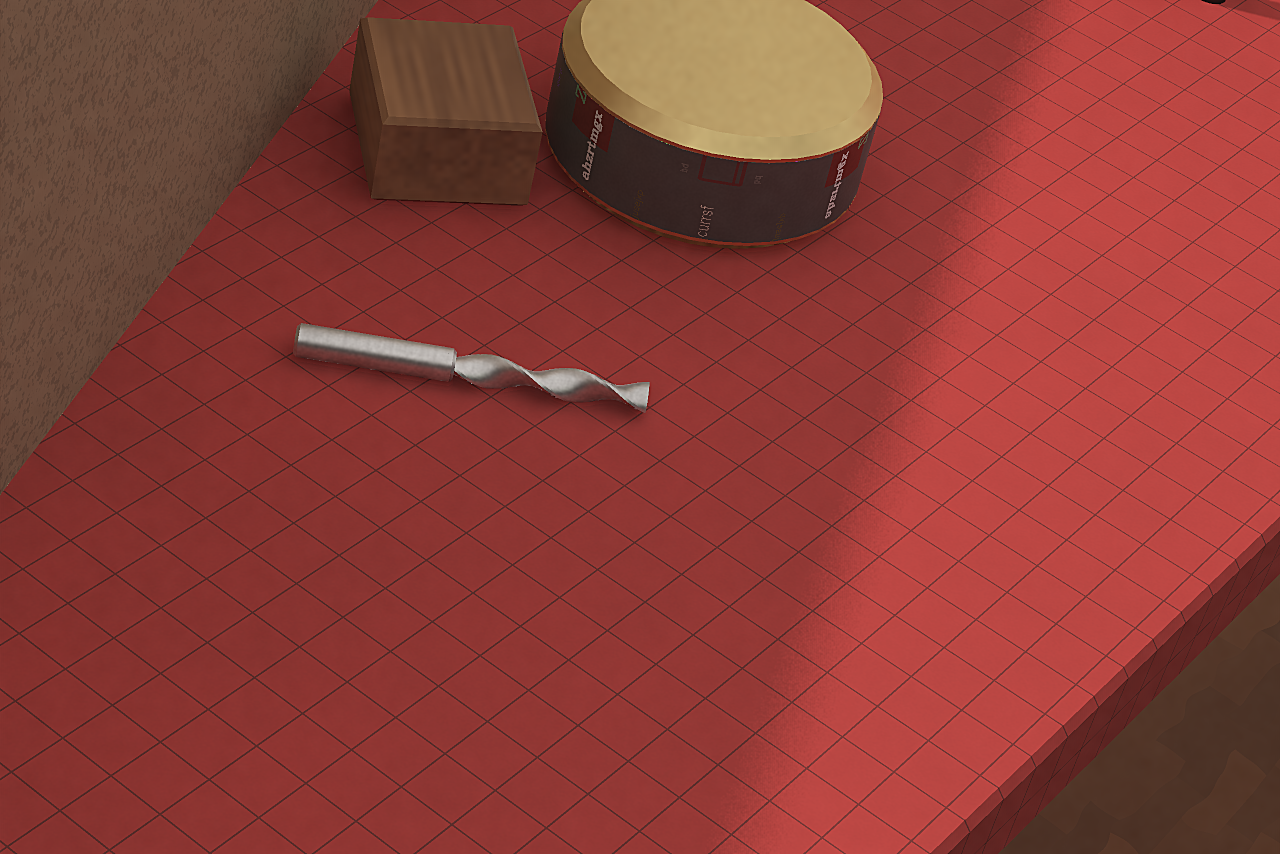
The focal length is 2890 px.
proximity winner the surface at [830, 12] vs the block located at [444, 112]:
block located at [444, 112]
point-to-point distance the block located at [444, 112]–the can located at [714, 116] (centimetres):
7
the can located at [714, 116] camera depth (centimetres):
72
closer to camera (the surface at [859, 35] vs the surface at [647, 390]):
surface at [647, 390]
